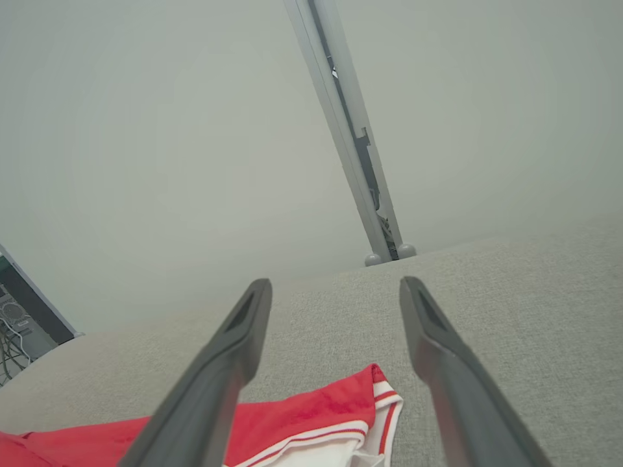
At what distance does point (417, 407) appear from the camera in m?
0.20

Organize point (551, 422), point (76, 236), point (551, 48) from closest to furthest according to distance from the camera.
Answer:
point (551, 422), point (551, 48), point (76, 236)

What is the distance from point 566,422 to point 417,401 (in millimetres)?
86

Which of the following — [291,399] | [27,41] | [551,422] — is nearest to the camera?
[551,422]

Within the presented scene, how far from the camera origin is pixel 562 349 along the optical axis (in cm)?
20.1

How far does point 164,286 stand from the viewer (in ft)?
2.84

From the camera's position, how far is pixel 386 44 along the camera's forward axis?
0.56 m

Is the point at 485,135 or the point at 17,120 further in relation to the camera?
the point at 17,120

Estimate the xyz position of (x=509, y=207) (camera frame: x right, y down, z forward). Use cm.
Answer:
(38.9, -5.1, 60.8)

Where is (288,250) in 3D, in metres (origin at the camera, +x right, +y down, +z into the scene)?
(-0.055, 0.039, 0.749)

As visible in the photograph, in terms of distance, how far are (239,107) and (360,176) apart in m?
0.27

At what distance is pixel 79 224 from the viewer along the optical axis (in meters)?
0.84

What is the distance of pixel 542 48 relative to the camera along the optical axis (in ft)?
1.65

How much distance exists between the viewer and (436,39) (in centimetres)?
53.7

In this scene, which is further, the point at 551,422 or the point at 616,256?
the point at 616,256

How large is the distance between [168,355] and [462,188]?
0.58 metres

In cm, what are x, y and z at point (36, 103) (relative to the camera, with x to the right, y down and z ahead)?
(-60.4, -28.5, 73.7)

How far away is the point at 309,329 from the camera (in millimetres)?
327

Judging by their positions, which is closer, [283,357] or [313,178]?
[283,357]

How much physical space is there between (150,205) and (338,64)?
0.53 m

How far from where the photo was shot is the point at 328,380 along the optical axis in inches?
9.96

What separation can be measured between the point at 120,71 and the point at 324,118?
1.388ft

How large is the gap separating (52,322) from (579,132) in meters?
1.85
